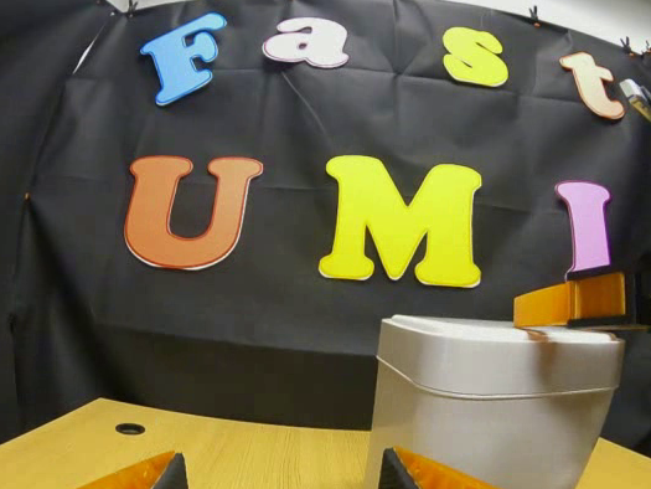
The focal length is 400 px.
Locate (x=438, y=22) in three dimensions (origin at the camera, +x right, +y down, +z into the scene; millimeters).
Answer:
(329, -721, 931)

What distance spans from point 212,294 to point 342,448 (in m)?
0.422

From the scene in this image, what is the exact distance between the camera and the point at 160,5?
91.3 cm

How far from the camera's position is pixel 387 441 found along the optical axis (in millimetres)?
303

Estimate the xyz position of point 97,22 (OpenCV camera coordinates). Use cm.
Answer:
(-64.0, -78.5, 86.1)

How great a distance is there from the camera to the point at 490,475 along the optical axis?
224 millimetres

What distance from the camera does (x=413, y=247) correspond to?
81.0 cm

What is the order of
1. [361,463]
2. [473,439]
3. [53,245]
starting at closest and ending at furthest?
[473,439] → [361,463] → [53,245]

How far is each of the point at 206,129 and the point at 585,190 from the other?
2.947 feet

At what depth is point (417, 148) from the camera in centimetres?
85.4

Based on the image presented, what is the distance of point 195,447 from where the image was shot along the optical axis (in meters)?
0.517

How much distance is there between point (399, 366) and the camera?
1.013 ft

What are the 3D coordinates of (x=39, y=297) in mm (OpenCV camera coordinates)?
(-643, 115, 718)

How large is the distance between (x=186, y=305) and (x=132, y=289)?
0.422 feet

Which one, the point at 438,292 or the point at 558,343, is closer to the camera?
the point at 558,343

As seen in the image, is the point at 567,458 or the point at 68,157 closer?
the point at 567,458

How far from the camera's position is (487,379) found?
0.236 m

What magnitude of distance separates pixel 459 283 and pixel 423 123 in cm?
41.9

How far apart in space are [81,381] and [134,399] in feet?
0.463

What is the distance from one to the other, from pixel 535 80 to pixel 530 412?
100.8 centimetres

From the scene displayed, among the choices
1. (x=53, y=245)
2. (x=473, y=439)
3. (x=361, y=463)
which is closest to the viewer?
(x=473, y=439)

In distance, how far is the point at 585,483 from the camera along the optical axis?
15.81 inches

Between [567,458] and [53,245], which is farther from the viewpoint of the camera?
[53,245]
